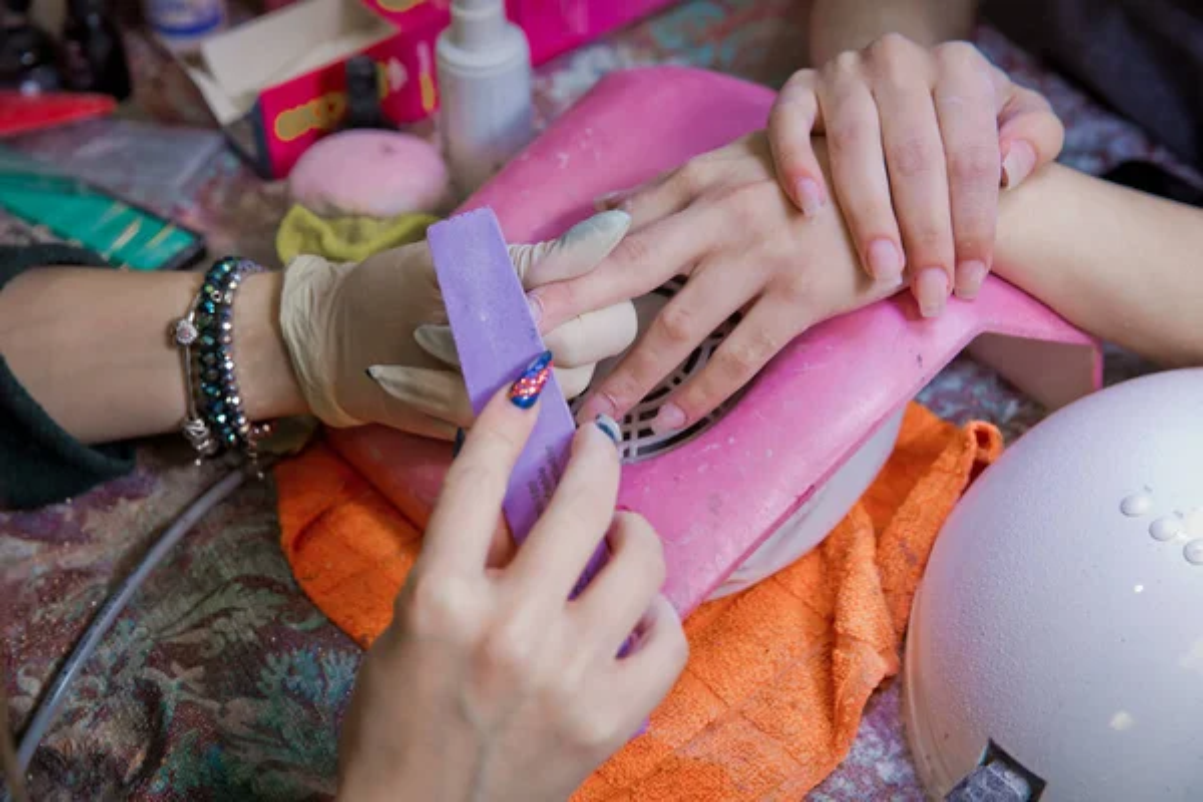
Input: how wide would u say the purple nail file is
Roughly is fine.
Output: about 1 inch
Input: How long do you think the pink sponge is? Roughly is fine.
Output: about 3 inches
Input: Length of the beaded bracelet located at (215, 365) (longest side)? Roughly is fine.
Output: about 3 inches
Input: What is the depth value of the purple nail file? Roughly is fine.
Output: about 23 inches
